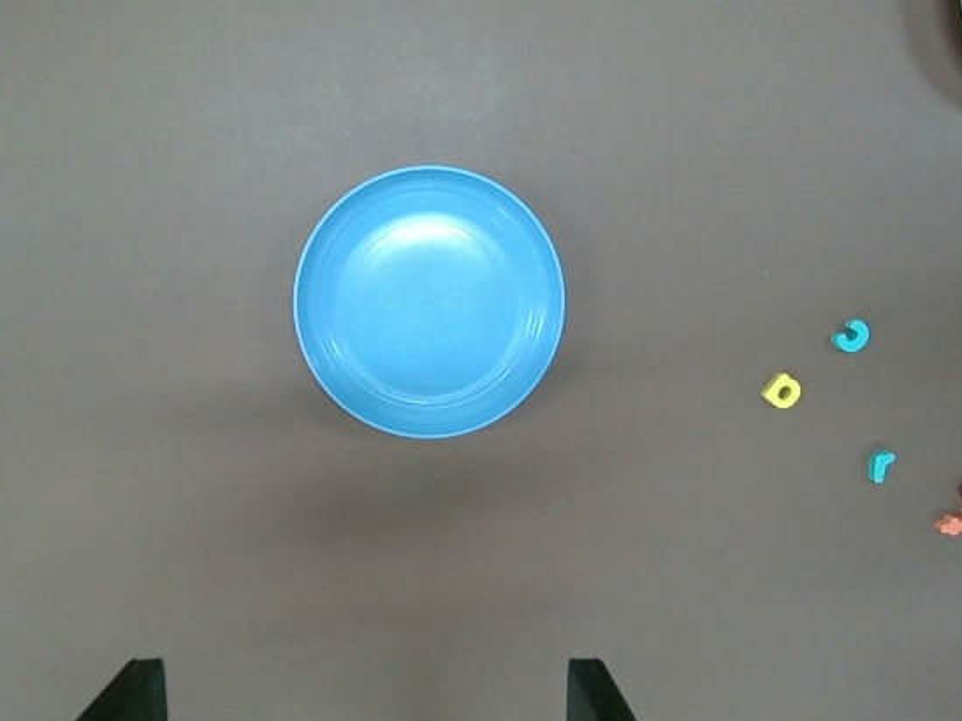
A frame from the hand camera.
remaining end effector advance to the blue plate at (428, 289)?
approximately 36.0 centimeters
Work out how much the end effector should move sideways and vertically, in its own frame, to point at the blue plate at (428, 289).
right: 2.2 centimeters; up: 12.6 centimeters
